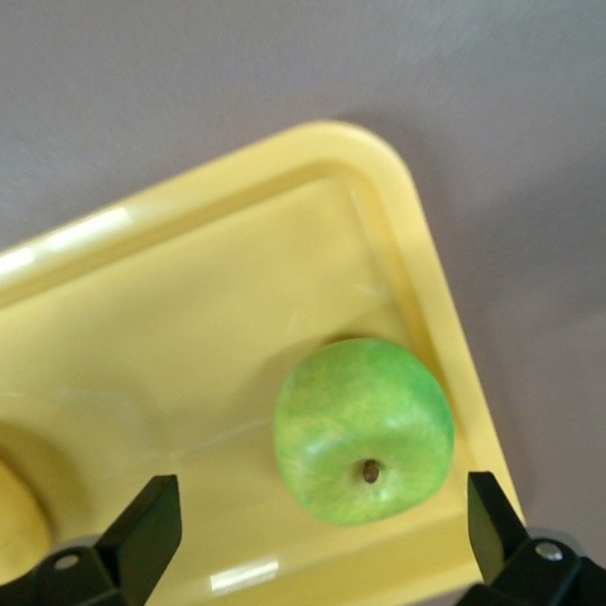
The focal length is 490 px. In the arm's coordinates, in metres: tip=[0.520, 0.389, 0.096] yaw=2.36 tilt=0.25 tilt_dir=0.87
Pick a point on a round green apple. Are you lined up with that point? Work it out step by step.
Round green apple: pixel (362, 415)
Going straight down, the gripper lands at: (326, 432)
Gap right in the picture ~ 0.014 m
Gap up in the picture ~ 0.006 m
Picture right, in the arm's axes = (cos(yaw), sin(yaw)) = (cos(2.36), sin(2.36)) = (-0.710, 0.704)
Picture up, in the arm's axes = (-sin(yaw), cos(yaw)) = (-0.704, -0.710)
Move = gap right * picture right + gap up * picture up = 0.014 * (-0.710, 0.704) + 0.006 * (-0.704, -0.710) = (-0.014, 0.006) m
New position = tip + move = (0.520, 0.389) + (-0.014, 0.006) = (0.506, 0.395) m
Length of the move = sqrt((-0.014)**2 + 0.006**2) = 0.015 m
Lined up (within 0.02 m)? 0.015 < 0.02, so yes
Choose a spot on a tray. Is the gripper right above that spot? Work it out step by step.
Tray: pixel (124, 346)
Going straight down, the gripper lands at: (326, 432)
Gap right in the picture ~ -0.103 m
Gap up in the picture ~ 0.008 m
Picture right, in the arm's axes = (cos(yaw), sin(yaw)) = (cos(2.36), sin(2.36)) = (-0.710, 0.704)
Picture up, in the arm's axes = (-sin(yaw), cos(yaw)) = (-0.704, -0.710)
Move = gap right * picture right + gap up * picture up = -0.103 * (-0.710, 0.704) + 0.008 * (-0.704, -0.710) = (0.067, -0.078) m
New position = tip + move = (0.520, 0.389) + (0.067, -0.078) = (0.587, 0.311) m
Length of the move = sqrt(0.067**2 + (-0.078)**2) = 0.103 m
Lined up (within 0.02 m)? 0.103 >= 0.02, so no
